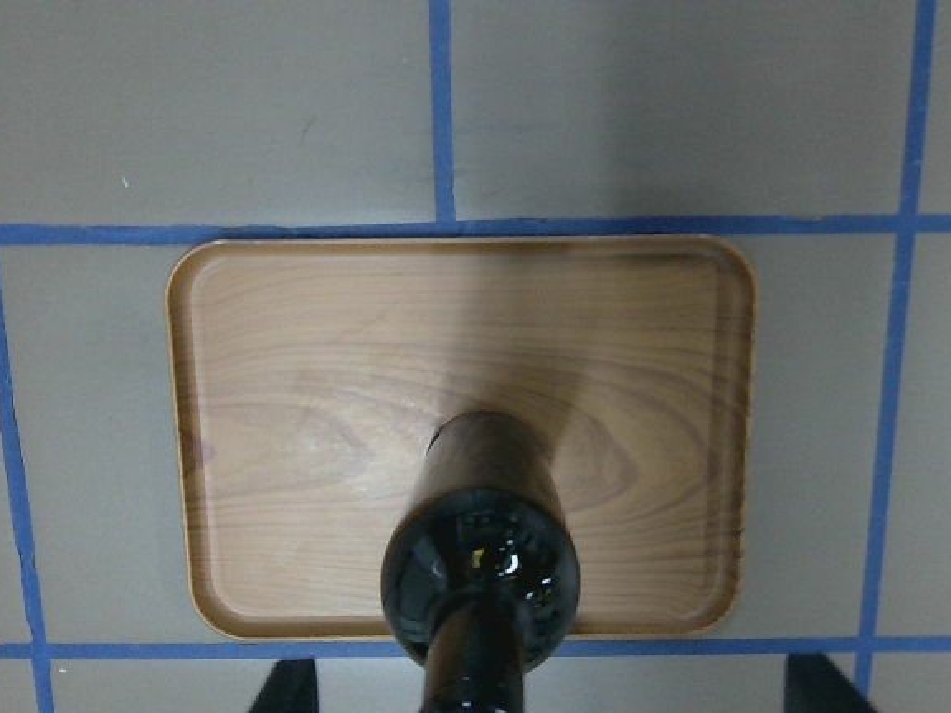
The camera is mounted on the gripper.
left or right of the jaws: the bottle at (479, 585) left
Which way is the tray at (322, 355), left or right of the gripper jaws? left
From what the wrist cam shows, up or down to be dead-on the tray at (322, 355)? up
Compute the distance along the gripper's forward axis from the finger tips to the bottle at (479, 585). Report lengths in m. 0.088
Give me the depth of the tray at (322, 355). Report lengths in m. 0.413
